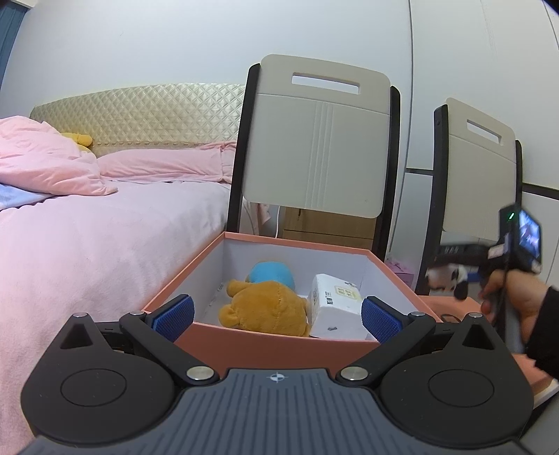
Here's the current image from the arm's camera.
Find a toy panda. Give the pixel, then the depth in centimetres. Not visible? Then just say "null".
null
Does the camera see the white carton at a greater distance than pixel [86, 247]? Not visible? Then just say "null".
Yes.
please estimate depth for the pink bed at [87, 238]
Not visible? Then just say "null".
About 22.6 cm.
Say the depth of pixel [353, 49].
About 119.6 cm.
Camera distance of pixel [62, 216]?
About 27.5 cm.
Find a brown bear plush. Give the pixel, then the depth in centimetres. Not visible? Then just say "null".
[266, 308], 34.2 cm
